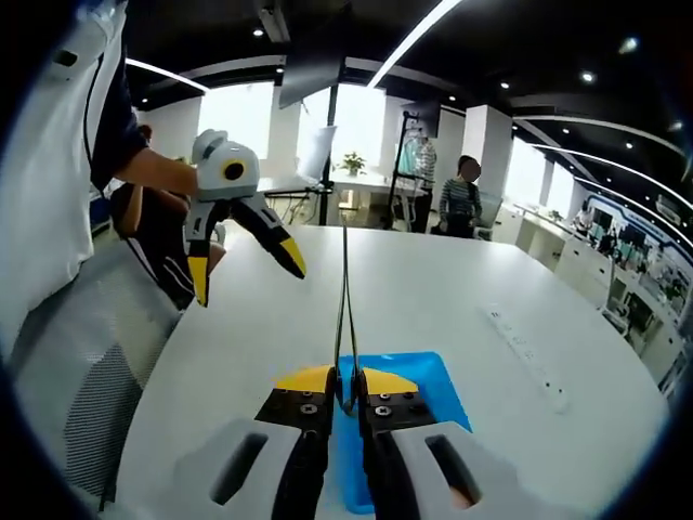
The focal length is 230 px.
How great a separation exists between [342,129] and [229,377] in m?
4.173

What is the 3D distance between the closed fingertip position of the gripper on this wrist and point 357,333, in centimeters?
22.1

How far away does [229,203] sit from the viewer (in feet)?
0.804

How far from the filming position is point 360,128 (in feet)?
11.651

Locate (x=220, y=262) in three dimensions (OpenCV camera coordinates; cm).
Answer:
(-30.4, -0.9, 48.4)

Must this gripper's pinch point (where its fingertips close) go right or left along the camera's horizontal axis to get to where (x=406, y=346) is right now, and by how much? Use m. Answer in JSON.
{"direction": "right", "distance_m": 0.084}

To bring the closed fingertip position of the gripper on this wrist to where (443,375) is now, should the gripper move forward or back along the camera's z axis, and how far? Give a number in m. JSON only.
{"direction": "forward", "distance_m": 0.095}

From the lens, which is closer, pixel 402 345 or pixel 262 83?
pixel 402 345

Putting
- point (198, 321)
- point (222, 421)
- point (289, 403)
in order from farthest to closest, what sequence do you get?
1. point (198, 321)
2. point (222, 421)
3. point (289, 403)

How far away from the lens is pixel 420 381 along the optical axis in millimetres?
253

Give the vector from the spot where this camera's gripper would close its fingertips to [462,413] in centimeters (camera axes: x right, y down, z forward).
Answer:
(10.8, 8.1, 4.3)

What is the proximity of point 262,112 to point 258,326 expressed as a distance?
4483 millimetres

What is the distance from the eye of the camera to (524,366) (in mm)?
274

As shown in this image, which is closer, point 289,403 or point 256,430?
point 256,430

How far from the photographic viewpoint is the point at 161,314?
10.69 inches

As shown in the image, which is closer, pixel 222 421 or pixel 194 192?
pixel 222 421

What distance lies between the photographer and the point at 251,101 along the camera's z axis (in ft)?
10.503

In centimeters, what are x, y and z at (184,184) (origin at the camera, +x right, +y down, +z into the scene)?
(-22.6, -11.3, 24.1)

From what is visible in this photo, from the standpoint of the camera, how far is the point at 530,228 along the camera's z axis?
2259 mm

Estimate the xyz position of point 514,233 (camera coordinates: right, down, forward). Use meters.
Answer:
(2.199, -0.436, 2.413)

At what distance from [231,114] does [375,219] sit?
3.484 m

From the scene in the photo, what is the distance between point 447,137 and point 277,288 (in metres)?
4.542

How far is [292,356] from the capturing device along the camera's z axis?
285 millimetres

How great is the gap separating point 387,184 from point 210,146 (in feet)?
7.342

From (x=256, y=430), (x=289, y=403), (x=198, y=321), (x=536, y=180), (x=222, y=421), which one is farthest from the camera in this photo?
(x=536, y=180)

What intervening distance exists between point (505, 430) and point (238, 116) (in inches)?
193.78

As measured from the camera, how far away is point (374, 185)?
7.134ft
